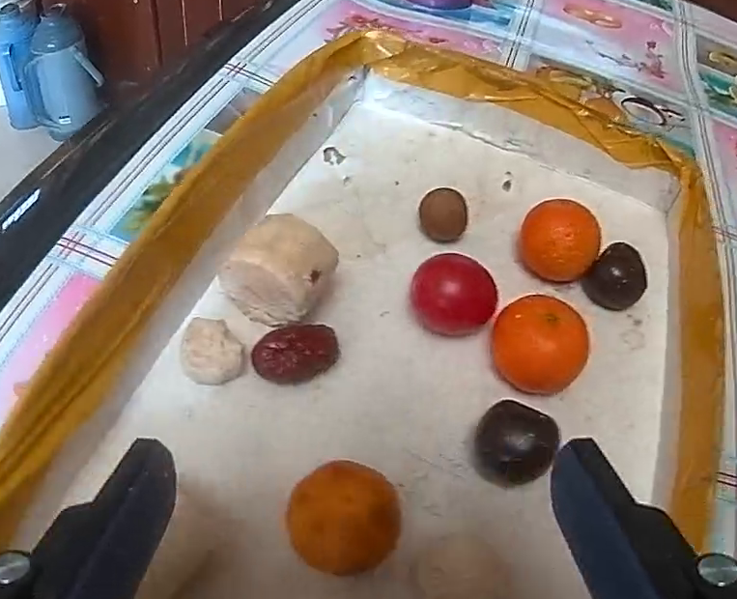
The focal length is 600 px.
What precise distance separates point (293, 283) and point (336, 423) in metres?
0.048

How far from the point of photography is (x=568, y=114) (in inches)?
10.68

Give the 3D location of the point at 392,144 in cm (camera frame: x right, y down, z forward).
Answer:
(1.2, -7.6, 28.6)

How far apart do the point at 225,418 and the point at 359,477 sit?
0.185 ft

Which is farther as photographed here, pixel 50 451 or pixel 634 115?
pixel 634 115

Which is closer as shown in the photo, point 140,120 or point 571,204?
point 571,204

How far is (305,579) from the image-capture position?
0.523 feet

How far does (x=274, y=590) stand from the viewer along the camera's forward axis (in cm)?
15.6

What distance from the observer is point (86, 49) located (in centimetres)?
132.3

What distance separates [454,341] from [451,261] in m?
0.031

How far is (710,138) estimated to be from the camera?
35.0 cm

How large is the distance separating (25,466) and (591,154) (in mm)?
275

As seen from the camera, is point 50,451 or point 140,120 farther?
point 140,120

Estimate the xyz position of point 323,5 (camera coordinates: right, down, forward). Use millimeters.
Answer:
(-32, -210, 387)

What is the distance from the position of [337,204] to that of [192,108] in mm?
105

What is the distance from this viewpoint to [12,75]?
132.3cm

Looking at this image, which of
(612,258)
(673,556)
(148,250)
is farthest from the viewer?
(612,258)

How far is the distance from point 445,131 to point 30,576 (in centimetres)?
27.4

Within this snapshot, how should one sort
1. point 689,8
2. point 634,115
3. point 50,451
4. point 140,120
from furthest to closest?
point 689,8
point 634,115
point 140,120
point 50,451

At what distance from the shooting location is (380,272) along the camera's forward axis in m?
0.237

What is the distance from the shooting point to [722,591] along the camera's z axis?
0.213 ft

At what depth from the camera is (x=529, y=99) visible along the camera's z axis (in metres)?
0.274

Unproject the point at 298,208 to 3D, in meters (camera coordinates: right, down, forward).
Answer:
(-0.030, -0.039, 0.253)
